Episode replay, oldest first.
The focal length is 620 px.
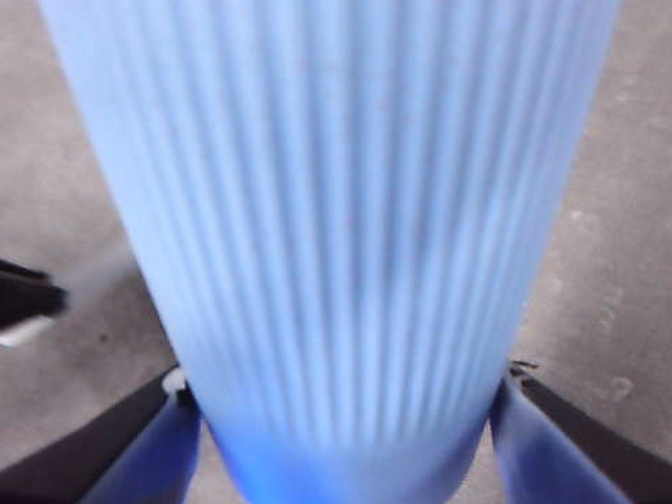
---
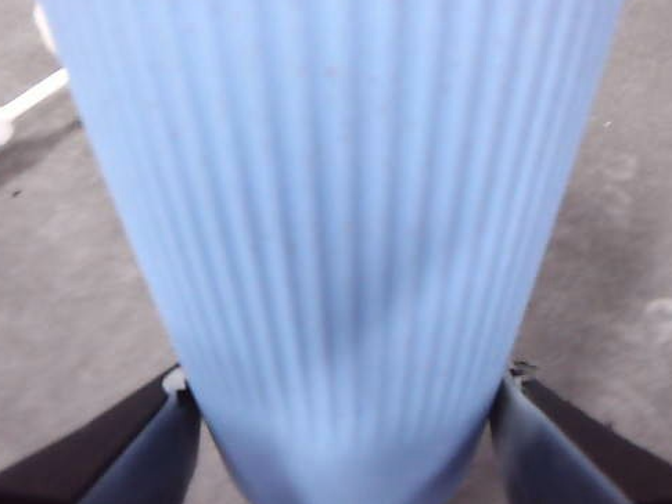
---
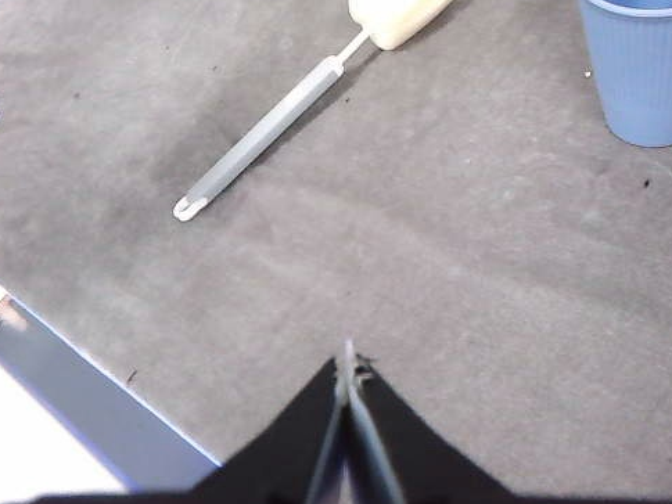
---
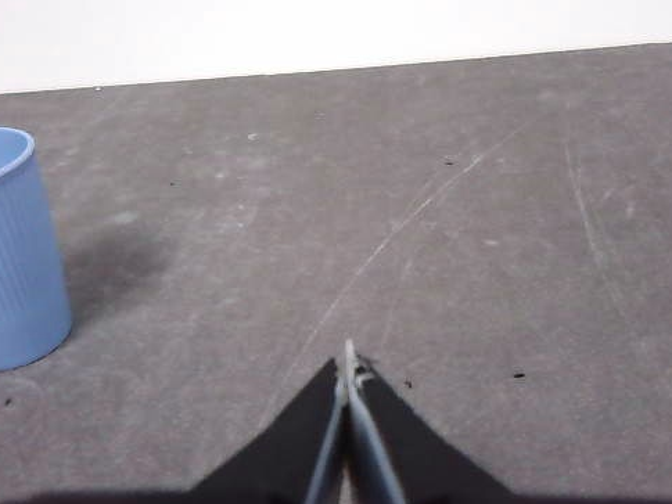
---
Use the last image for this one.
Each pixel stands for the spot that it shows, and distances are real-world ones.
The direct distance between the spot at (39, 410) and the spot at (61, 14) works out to 0.54 m.
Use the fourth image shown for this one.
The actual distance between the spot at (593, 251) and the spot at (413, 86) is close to 0.34 m.
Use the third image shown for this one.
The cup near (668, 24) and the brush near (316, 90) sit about 0.25 m from each other.
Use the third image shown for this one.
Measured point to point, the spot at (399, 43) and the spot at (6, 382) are 0.37 m apart.
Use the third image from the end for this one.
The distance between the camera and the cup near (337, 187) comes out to 0.06 m.
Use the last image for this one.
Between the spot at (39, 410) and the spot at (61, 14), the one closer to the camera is the spot at (39, 410).
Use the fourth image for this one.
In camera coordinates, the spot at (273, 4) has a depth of 0.68 m.
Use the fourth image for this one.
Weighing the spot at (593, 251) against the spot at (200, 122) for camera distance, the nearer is the spot at (593, 251).
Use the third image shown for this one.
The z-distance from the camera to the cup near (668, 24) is 0.27 m.
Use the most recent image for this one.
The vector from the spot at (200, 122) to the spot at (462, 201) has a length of 0.29 m.
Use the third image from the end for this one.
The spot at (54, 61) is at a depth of 0.29 m.
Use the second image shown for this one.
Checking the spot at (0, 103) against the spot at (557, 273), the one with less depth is the spot at (557, 273).
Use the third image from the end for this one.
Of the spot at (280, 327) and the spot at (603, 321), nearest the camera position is the spot at (280, 327).
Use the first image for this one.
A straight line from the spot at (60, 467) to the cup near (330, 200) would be 0.05 m long.
